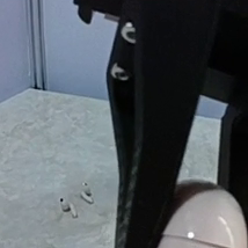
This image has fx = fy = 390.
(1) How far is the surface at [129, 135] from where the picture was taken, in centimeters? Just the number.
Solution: 11.4
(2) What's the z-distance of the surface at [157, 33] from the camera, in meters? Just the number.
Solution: 0.079
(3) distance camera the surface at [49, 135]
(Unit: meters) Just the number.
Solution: 0.724
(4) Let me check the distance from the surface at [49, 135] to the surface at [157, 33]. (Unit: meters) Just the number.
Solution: 0.662
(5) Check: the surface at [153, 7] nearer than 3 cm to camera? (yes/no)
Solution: No.
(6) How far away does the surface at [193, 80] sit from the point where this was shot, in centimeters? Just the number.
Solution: 8.0
